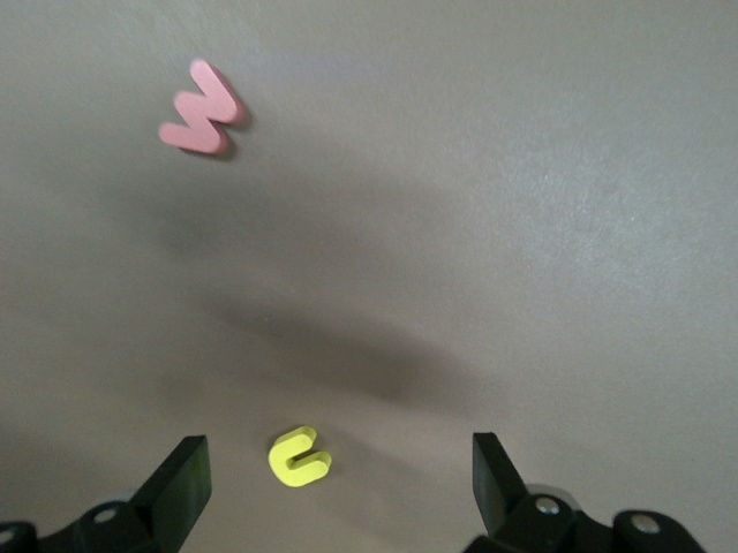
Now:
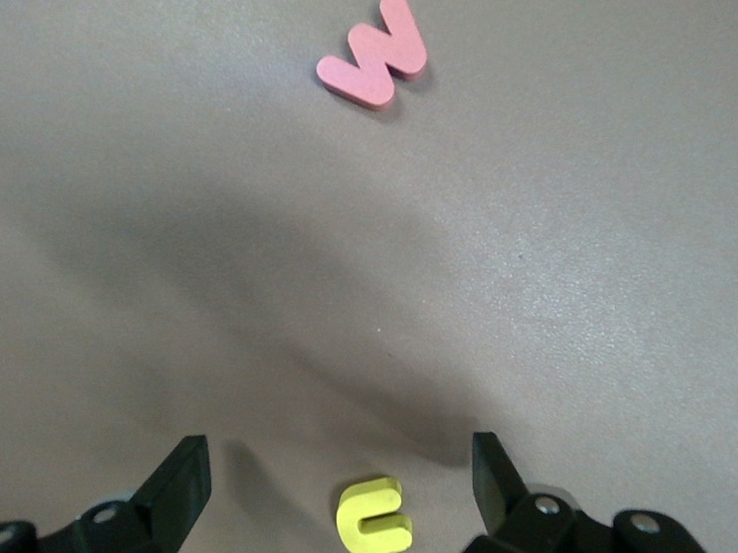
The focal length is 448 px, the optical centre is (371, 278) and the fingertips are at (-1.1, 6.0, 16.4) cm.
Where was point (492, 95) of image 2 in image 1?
[301, 117]
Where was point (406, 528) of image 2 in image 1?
[322, 460]
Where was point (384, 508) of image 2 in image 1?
[302, 449]
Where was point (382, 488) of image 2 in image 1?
[298, 434]
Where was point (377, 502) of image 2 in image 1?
[296, 445]
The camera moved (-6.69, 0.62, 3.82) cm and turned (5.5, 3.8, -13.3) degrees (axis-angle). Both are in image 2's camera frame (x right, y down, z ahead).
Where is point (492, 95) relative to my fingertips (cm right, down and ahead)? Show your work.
In image 1: (301, 117)
Lens distortion: small
Without the rotation = (301, 117) rotated by (-5.5, -3.8, 13.3) degrees = (307, 148)
Shift in x = 307 - 492 = -185 px
Pixels from centre = 307 - 371 = -64 px
Depth = (focal length × move right - pixels from centre × move ahead) / shift = (448 × (-6.69) - (-64) × 3.82) / (-185) = (-2997.12 - (-244.48)) / (-185) = -2752.64 / (-185) = 14.9 cm
Right of the camera = (x - centre x) × depth / focal length = (492 - 371) × 14.9 / 448 = 4.0 cm
Down from the camera = (y - centre y) × depth / focal length = (95 - 278) × 14.9 / 448 = -6.1 cm
Offset = (right, down, depth) - fingertips = (4.0, -6.1, 14.9) - (-1.1, 6.0, 16.4) = (5.1, -12.1, -1.5) cm
If I closed now, would that point be between the fingertips? no
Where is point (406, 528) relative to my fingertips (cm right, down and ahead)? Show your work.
In image 1: (322, 460)
Lens distortion: small
Without the rotation = (322, 460) rotated by (-5.5, -3.8, 13.3) degrees = (241, 494)
Shift in x = 241 - 406 = -165 px
Pixels from centre = 241 - 371 = -130 px
Depth = (focal length × move right - pixels from centre × move ahead) / shift = (448 × (-6.69) - (-130) × 3.82) / (-165) = (-2997.12 - (-496.6)) / (-165) = -2500.52 / (-165) = 15.2 cm
Right of the camera = (x - centre x) × depth / focal length = (406 - 371) × 15.2 / 448 = 1.2 cm
Down from the camera = (y - centre y) × depth / focal length = (528 - 278) × 15.2 / 448 = 8.5 cm
Offset = (right, down, depth) - fingertips = (1.2, 8.5, 15.2) - (-1.1, 6.0, 16.4) = (2.3, 2.5, -1.2) cm
If I closed now, would that point be between the fingertips? no
